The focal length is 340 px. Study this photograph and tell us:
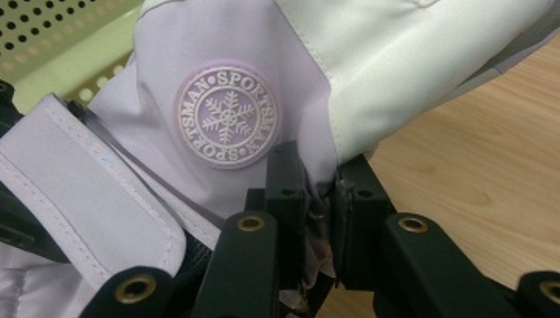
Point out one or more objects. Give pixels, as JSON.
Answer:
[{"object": "round snowflake badge", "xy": [227, 115]}]

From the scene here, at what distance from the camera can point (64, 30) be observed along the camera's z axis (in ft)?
1.278

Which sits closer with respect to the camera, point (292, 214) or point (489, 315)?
point (489, 315)

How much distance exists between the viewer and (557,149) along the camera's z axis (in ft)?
0.829

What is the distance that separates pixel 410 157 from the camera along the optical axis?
0.866 feet

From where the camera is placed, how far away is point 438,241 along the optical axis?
66mm

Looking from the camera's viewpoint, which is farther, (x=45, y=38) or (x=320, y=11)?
(x=45, y=38)

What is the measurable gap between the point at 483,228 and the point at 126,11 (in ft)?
1.507

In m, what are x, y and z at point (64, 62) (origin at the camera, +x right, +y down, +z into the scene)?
(-0.252, -0.112, 0.389)

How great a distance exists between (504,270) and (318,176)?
0.603 ft

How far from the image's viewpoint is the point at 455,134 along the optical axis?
0.890 feet

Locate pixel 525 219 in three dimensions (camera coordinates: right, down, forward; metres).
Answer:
(0.164, 0.041, 0.225)

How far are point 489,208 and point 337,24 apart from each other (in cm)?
20.8

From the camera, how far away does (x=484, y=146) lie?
26.2 cm

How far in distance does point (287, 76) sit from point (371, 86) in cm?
2.2

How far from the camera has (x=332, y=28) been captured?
86 millimetres

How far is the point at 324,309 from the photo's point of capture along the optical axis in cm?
20.8

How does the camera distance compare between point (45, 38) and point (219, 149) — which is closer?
point (219, 149)
